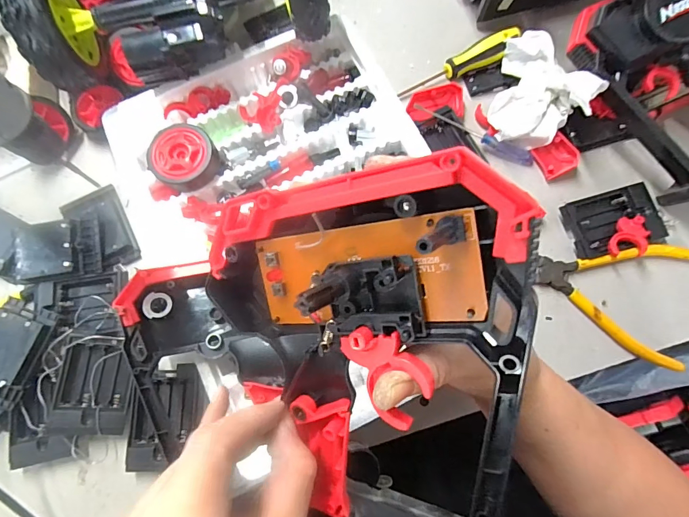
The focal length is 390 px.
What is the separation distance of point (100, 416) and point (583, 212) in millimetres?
457

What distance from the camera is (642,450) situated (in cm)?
24.4

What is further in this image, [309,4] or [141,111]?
[141,111]

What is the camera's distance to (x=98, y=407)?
0.33m

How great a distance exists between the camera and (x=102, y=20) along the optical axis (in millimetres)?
326

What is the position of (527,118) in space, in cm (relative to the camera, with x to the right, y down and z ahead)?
(17.1, -13.1, 36.7)

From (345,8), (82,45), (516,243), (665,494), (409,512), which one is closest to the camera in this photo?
(516,243)

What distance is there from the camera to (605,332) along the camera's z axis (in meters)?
0.34

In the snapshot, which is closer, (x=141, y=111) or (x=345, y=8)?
(x=141, y=111)

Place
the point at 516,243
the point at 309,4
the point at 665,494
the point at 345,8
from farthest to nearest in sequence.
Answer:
the point at 345,8 → the point at 309,4 → the point at 665,494 → the point at 516,243

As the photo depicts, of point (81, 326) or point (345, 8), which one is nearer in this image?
point (81, 326)

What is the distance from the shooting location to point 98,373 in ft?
1.10

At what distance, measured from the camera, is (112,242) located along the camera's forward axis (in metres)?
0.36

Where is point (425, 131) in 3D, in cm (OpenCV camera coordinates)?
(7.9, -12.4, 38.5)

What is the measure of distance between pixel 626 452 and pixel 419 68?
0.37 meters

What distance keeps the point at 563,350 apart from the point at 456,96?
26.1 centimetres

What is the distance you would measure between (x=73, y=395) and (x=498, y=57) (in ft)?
1.64

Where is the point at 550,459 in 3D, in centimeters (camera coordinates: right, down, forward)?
(12.0, 11.7, 23.1)

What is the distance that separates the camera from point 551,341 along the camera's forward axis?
0.35 m

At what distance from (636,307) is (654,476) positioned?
0.16 metres

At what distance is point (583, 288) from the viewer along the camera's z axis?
0.36m

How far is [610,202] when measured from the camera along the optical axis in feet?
1.21

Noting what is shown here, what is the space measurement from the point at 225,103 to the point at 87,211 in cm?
16.3
